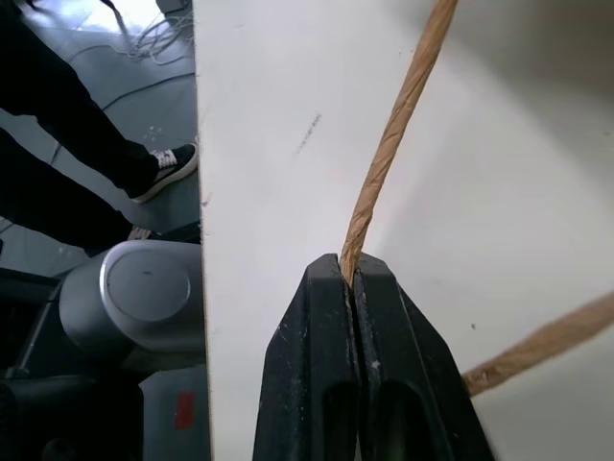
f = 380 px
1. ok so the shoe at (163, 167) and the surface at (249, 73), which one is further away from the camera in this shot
shoe at (163, 167)
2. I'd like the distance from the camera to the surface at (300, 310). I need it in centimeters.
7.3
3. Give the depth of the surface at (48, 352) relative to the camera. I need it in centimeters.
23.3
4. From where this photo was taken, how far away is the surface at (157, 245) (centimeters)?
29.2
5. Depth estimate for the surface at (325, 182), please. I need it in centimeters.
13.8
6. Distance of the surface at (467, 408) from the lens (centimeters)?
5.7
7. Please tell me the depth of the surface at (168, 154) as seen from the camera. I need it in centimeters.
129.6
